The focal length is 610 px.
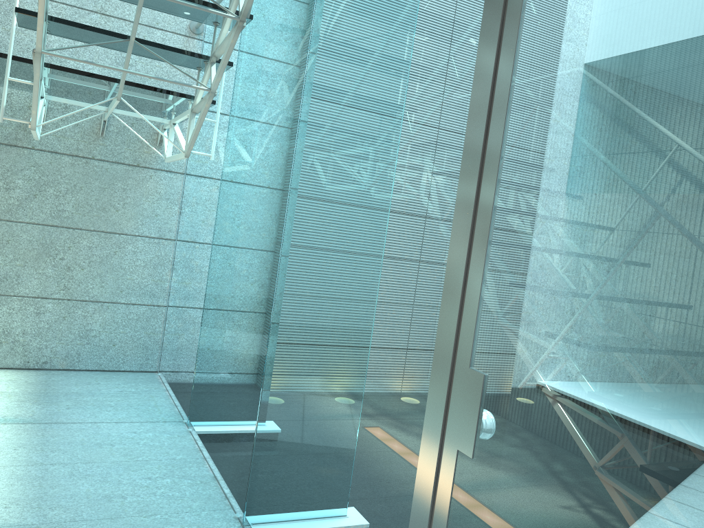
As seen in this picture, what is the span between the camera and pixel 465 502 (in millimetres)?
1017

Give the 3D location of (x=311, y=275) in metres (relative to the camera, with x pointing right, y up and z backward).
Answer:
(-0.11, -0.09, -1.73)

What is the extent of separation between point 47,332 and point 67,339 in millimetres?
116

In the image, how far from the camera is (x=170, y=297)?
3587mm

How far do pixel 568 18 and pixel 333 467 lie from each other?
43.5 inches

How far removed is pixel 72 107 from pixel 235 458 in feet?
7.39

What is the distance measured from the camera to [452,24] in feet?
4.05

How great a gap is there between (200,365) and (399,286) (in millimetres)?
1723

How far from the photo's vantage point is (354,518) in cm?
135

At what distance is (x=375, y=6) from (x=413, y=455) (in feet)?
3.58

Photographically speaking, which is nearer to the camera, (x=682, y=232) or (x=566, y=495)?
(x=682, y=232)

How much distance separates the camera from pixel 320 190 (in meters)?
1.75

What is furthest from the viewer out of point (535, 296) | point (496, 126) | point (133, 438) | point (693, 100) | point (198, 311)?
point (198, 311)

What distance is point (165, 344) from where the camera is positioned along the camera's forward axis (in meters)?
3.57

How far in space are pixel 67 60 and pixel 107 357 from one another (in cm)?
169

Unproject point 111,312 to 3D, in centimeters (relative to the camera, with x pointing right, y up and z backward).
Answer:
(-140, -41, -355)

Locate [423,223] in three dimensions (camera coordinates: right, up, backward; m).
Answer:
(0.15, 0.04, -1.24)

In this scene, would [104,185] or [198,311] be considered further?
[104,185]

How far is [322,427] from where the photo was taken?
155 centimetres

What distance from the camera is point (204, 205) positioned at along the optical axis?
3074 mm

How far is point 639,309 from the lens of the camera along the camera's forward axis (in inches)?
30.2

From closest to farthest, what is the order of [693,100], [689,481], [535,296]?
[689,481], [693,100], [535,296]

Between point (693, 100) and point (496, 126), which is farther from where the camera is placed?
point (496, 126)
